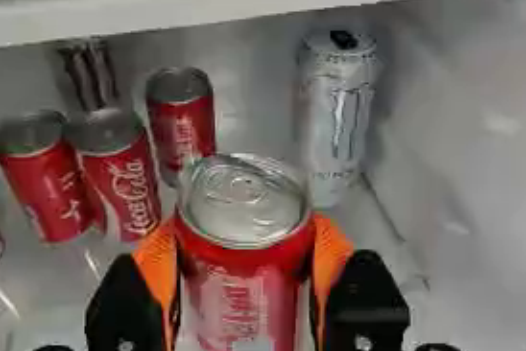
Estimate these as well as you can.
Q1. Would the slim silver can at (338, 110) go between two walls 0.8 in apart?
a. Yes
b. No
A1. b. No

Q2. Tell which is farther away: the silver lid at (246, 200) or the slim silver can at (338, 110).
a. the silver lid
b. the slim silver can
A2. b. the slim silver can

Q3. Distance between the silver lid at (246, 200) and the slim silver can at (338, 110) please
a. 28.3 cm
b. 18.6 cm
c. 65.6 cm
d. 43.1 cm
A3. b. 18.6 cm

